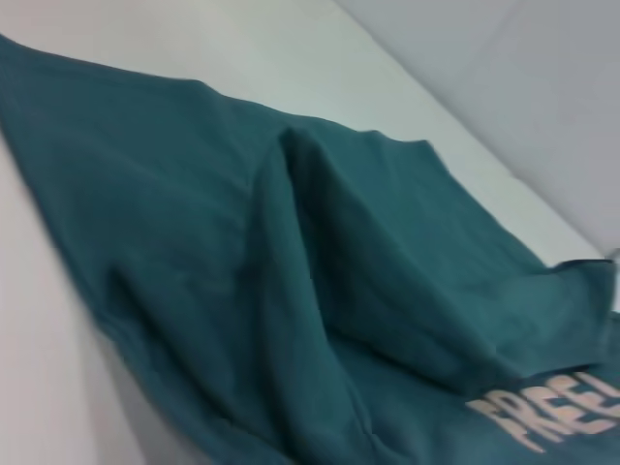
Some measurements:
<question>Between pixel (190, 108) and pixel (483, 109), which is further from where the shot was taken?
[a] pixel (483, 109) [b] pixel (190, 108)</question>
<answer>[a]</answer>
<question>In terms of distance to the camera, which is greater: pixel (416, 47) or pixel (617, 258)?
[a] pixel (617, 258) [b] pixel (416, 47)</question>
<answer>[b]</answer>
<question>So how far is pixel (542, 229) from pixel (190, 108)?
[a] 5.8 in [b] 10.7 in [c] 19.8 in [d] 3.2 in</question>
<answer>[c]</answer>
